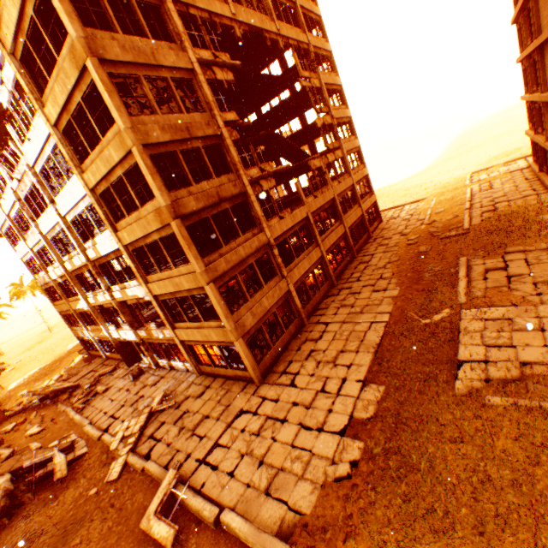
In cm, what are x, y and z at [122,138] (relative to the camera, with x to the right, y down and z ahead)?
(-572, -513, 1037)

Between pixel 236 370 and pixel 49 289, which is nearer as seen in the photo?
pixel 236 370

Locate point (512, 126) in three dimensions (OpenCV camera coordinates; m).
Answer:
(62.83, -38.91, 72.19)

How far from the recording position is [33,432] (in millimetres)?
17422

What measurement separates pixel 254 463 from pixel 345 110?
29880 mm

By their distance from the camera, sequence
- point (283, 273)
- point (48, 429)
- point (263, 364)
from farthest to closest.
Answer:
point (48, 429) → point (283, 273) → point (263, 364)

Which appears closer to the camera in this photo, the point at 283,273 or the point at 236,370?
the point at 236,370

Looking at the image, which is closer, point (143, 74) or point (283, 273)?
point (143, 74)

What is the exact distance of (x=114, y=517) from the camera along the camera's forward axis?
10.0 metres

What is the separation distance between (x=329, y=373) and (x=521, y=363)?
21.8 feet

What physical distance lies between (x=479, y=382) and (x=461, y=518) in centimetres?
460

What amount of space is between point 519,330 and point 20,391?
43892mm

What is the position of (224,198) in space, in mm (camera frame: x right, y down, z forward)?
(-2396, -3688, 13336)

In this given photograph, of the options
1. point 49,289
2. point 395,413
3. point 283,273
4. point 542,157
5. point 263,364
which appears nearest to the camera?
point 395,413

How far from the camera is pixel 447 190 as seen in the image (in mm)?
31484

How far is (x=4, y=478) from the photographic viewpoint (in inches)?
496

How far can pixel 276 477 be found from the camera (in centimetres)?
888

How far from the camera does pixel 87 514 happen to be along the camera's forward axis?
10.6m

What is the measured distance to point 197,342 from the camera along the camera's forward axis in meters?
15.1

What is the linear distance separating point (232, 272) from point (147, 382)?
36.8ft

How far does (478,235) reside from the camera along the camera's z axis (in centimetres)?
1808

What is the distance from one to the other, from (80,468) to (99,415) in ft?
13.3

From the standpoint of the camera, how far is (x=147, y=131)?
10.7 meters
